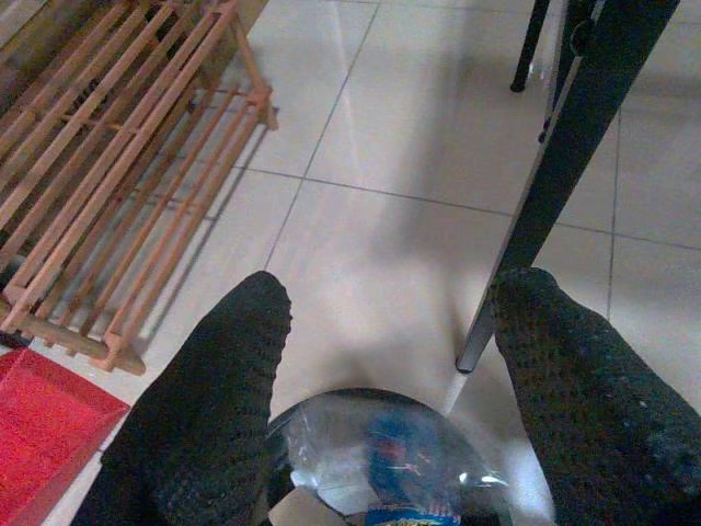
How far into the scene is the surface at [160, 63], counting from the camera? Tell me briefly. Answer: I'd estimate 802 mm.
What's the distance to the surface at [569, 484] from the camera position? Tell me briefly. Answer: Around 68 mm.
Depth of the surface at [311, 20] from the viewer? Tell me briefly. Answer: 1004 mm.
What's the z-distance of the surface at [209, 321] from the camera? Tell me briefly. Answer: Approximately 81 mm.
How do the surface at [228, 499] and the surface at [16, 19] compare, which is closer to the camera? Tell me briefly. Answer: the surface at [228, 499]
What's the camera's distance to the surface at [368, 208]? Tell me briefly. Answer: 796 mm or so.
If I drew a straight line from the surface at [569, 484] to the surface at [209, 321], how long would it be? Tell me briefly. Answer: I get 65 mm.
